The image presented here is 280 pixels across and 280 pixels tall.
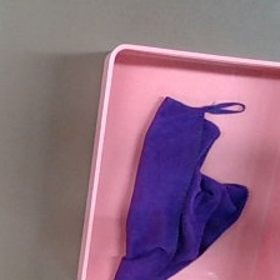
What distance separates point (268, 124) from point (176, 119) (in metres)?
0.110

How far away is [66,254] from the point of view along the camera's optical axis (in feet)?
1.918

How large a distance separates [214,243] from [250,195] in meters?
0.073

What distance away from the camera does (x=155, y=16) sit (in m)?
0.545

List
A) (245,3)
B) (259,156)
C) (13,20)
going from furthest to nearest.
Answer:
(259,156) > (245,3) > (13,20)

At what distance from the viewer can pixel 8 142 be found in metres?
0.541

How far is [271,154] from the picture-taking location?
60.4cm

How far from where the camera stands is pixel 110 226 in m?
0.587

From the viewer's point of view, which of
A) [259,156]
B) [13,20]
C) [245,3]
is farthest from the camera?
[259,156]

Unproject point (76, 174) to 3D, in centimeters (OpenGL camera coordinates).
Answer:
(-7.5, -4.0, -56.6)

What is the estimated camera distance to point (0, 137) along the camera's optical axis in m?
0.537

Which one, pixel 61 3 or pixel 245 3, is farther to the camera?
pixel 245 3

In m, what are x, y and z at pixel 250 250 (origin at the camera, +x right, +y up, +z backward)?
(0.135, -0.138, -0.628)

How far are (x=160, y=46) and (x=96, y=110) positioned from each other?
3.95 inches

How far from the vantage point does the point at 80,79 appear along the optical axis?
543 millimetres

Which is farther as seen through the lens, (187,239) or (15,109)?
(187,239)

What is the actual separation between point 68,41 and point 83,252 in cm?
23.0

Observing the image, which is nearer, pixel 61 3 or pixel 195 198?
pixel 61 3

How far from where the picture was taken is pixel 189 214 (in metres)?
0.570

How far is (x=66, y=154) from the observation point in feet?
1.830

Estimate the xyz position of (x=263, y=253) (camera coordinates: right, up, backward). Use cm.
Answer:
(14.8, -13.9, -62.1)

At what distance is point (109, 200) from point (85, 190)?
0.102 feet

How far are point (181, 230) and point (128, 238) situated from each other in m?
0.065
